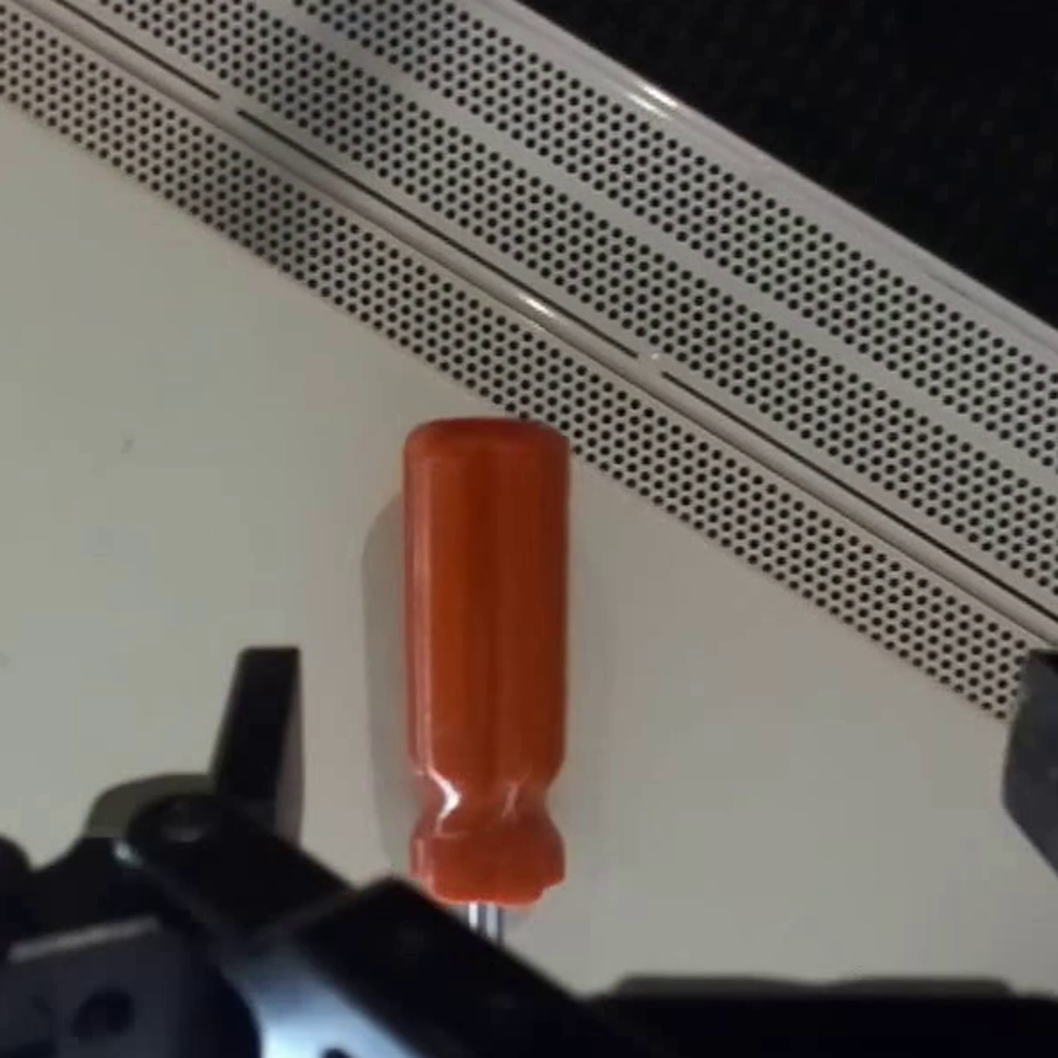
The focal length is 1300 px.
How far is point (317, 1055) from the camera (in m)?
0.094
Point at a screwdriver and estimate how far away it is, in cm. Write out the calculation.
Pixel: (488, 664)
Edges: (404, 675), (568, 675)
Size in the image = 568 - 404 = 164 px
Actual size ~ 2.9 cm
Distance = focal length * actual size / size in the image = 1300 * 2.9 / 164 = 23.0 cm
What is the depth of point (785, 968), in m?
0.247
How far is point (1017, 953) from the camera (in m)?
0.241
